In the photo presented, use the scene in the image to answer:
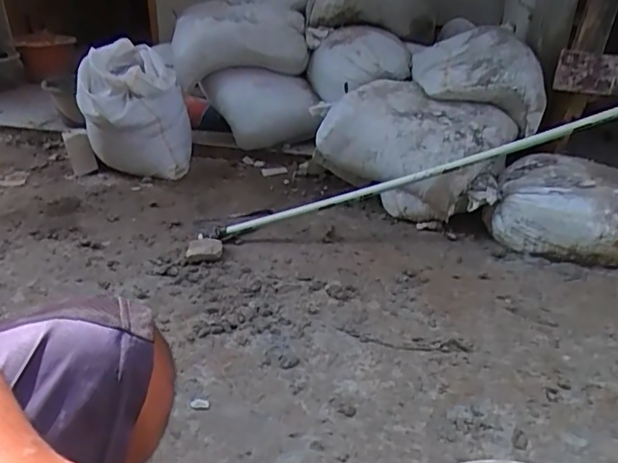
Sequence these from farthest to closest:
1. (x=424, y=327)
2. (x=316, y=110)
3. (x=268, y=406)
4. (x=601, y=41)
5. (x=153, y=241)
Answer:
(x=316, y=110) > (x=153, y=241) > (x=601, y=41) > (x=424, y=327) > (x=268, y=406)

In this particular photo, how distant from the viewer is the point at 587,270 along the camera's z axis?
1210mm

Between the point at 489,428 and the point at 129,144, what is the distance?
1348 millimetres

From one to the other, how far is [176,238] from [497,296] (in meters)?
0.80

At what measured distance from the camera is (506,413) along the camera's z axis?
0.88 meters

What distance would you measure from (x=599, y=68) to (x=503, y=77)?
0.20m

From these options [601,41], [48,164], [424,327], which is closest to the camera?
[424,327]

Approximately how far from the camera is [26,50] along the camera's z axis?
8.348 feet

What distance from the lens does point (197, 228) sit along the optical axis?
148.5 cm

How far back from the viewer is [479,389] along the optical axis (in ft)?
3.01

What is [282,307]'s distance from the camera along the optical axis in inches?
45.36

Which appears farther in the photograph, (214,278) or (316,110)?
(316,110)

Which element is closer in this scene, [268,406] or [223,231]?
[268,406]

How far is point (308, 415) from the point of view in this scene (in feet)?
2.90

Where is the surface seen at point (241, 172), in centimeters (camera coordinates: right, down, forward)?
(-22.7, -19.9, 186.6)

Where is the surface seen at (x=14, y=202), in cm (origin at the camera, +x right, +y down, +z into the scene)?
(-85.4, -8.5, 160.8)

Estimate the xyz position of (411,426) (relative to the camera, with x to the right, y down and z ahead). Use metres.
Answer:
(0.157, 0.300, 0.850)

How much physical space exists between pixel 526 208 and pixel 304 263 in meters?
0.52

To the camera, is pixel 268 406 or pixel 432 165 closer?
pixel 268 406

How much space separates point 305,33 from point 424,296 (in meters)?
1.20

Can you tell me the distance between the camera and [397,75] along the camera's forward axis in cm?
156.3

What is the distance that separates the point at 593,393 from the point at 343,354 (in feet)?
1.37

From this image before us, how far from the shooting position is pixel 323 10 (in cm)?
206.0
